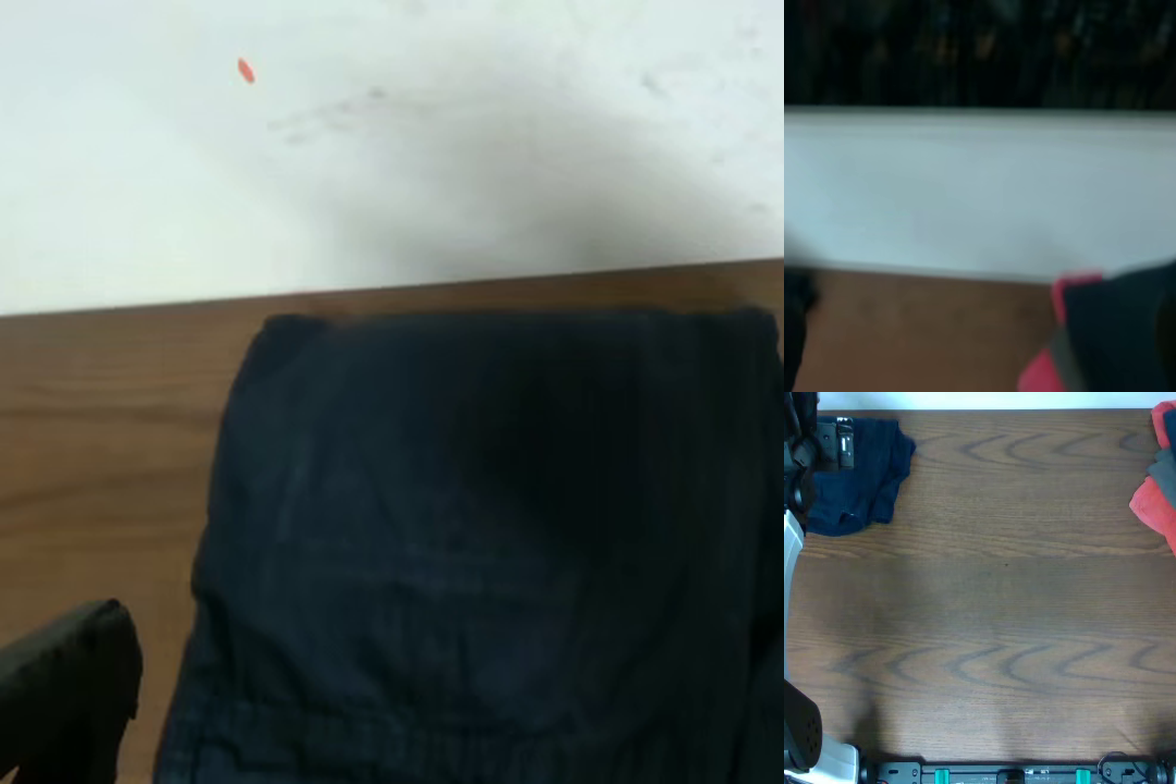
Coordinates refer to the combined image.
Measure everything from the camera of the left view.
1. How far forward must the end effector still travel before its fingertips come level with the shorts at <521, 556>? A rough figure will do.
8 in
